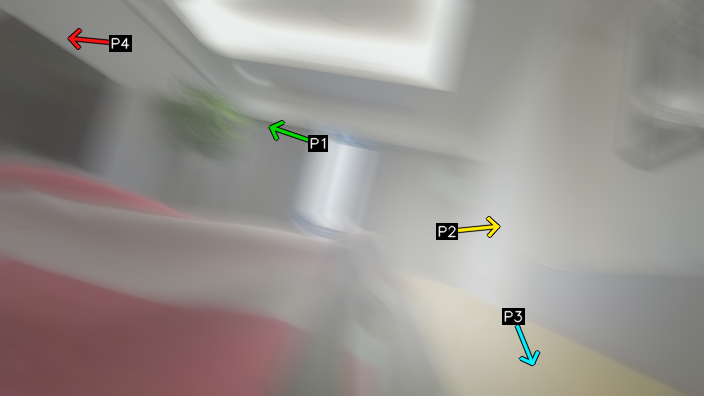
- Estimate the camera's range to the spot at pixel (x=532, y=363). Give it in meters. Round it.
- 0.6 meters
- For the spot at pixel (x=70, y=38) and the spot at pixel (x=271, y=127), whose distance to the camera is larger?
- the spot at pixel (x=271, y=127)
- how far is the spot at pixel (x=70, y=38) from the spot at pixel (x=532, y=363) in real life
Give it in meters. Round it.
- 3.1 meters
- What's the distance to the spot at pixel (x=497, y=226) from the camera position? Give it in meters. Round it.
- 2.0 meters
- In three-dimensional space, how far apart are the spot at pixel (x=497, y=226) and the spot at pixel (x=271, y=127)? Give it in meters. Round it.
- 3.0 meters
